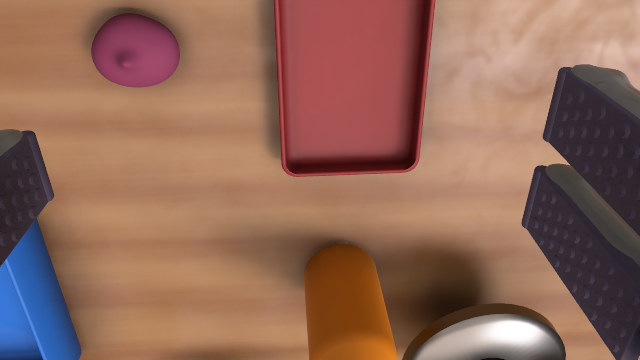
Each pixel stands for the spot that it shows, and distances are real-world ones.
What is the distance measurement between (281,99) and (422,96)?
0.282ft

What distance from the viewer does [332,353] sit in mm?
316

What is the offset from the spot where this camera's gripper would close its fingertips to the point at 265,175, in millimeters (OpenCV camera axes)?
(-32, 3, 234)

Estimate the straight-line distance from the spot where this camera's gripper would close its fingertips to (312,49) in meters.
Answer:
0.202

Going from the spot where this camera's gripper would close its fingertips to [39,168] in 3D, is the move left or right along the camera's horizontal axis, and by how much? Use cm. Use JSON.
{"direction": "left", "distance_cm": 6.0}

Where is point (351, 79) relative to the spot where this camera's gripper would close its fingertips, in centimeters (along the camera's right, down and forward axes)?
(2.5, -5.7, 20.0)

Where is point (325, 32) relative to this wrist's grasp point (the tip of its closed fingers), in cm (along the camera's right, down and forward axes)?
(0.9, -8.2, 18.4)

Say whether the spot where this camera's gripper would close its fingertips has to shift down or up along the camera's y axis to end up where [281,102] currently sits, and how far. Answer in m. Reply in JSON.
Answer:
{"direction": "up", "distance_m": 0.041}

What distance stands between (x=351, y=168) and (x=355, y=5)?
10.3 centimetres

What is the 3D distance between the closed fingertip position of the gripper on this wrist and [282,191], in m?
0.243

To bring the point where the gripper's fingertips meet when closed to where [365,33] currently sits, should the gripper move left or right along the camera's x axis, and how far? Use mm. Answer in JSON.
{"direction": "right", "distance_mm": 33}

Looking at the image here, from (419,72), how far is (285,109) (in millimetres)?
86

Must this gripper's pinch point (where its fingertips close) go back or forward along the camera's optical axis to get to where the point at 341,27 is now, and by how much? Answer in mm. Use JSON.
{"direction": "forward", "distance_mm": 183}

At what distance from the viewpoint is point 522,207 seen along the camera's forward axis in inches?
15.48

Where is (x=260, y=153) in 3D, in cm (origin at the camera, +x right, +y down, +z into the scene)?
(-4.0, -1.8, 35.5)

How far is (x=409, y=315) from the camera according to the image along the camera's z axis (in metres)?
0.442

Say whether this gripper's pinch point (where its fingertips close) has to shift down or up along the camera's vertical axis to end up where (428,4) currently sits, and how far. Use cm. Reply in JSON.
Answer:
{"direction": "up", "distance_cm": 9.3}

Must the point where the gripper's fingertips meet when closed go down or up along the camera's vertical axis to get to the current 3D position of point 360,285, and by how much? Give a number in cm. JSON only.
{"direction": "down", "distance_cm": 7.7}

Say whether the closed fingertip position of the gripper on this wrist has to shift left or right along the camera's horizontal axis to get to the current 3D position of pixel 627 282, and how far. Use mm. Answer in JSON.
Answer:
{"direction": "right", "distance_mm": 64}

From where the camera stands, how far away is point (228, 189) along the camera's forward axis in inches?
14.47
